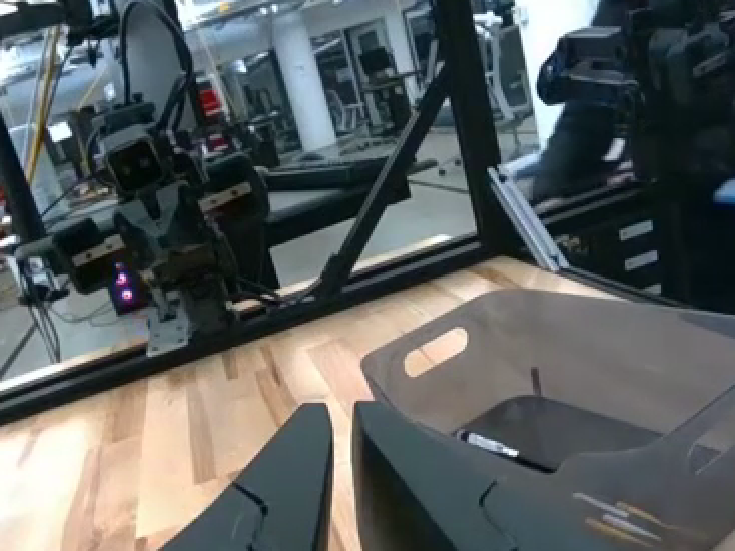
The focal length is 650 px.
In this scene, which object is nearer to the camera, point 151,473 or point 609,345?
point 609,345

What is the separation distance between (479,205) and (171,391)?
17.14 inches

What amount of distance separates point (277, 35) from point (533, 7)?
159.1 cm

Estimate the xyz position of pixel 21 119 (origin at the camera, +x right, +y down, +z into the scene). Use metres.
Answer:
(-0.628, -0.285, 1.116)

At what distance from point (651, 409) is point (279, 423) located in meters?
0.286

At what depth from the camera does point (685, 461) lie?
286 mm

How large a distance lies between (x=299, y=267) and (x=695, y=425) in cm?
75.5

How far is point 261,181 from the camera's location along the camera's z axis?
60.0 cm

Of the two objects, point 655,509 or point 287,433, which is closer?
point 287,433

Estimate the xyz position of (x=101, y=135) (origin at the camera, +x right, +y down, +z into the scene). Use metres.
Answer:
(-0.254, -0.134, 0.596)

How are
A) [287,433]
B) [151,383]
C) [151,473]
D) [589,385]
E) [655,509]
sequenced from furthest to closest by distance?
1. [151,383]
2. [151,473]
3. [589,385]
4. [655,509]
5. [287,433]

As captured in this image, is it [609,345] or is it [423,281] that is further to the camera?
[423,281]

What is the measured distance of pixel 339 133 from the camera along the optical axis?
14.808 feet

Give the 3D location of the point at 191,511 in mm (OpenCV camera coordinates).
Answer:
(-128, 171, 449)

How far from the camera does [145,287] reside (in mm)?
745

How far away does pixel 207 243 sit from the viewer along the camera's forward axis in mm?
691

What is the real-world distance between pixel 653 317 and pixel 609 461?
13.6 centimetres

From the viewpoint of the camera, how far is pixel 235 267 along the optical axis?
0.732 m

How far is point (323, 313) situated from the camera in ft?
2.599

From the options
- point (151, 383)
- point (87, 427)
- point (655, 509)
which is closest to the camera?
point (655, 509)

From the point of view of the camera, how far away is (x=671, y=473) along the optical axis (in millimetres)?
283

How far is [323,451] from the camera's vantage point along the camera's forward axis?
0.084 meters

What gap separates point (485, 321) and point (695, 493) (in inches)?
7.67
